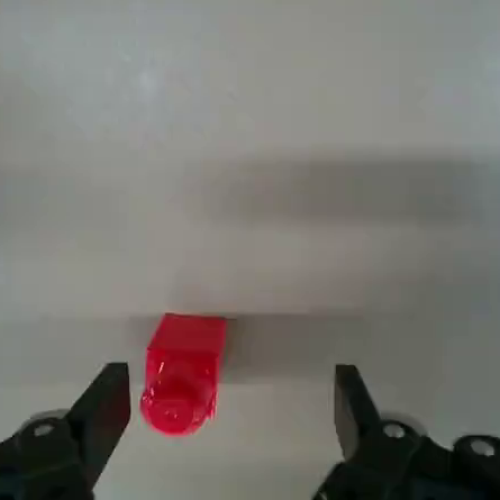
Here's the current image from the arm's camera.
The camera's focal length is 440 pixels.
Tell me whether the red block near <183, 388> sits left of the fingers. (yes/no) yes
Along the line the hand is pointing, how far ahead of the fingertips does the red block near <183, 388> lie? 0.4 in
